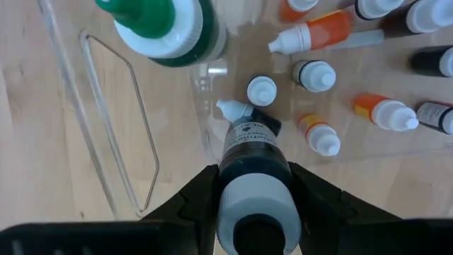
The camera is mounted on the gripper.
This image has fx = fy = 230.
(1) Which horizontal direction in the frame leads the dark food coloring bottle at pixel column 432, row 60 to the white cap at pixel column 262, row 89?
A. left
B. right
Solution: A.
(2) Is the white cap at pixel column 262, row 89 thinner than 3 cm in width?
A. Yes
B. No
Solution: A.
